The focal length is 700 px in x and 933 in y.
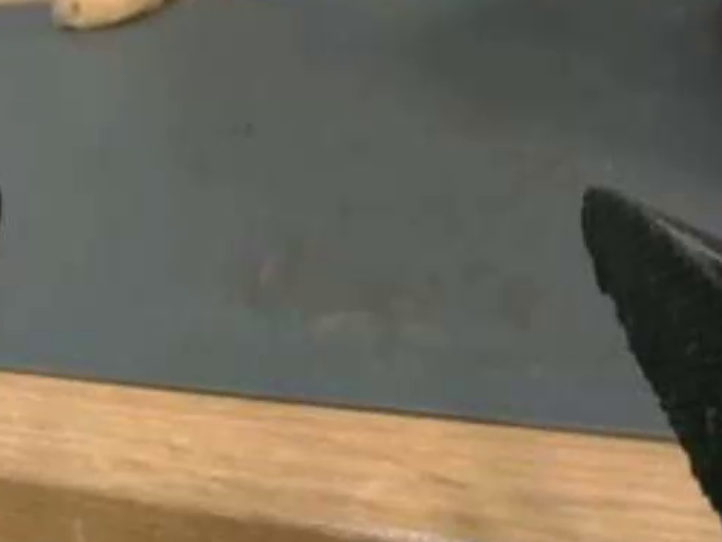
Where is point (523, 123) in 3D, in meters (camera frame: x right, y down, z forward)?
(0.070, -0.050, 0.326)

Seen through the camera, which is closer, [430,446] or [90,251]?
[430,446]

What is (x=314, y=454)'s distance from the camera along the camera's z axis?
189 millimetres

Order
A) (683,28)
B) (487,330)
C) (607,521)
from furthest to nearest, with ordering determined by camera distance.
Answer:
(683,28) > (487,330) > (607,521)

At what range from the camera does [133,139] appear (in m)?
0.34

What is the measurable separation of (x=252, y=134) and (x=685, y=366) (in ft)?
0.82

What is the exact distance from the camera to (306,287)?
24.0 cm

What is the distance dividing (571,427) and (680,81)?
0.20 m

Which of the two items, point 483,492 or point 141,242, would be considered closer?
point 483,492

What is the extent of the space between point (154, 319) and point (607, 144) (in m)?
0.19

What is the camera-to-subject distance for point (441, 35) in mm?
422

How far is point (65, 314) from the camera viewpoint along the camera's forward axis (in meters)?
0.23

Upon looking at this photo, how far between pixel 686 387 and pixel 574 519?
77 millimetres

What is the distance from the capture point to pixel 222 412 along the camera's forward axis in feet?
0.65

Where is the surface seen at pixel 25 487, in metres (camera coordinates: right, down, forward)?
(-0.093, 0.045, 0.185)

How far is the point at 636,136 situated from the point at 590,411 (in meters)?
0.14

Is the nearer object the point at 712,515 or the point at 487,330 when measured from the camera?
the point at 712,515

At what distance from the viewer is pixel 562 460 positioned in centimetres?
18.8

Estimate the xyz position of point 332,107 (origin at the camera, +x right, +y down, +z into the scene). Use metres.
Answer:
(-0.016, -0.062, 0.350)

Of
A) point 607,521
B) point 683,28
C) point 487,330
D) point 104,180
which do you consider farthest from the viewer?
point 683,28

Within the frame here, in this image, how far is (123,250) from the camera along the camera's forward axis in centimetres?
26.1

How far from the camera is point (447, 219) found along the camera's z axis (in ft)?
0.88

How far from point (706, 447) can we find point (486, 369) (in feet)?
0.35
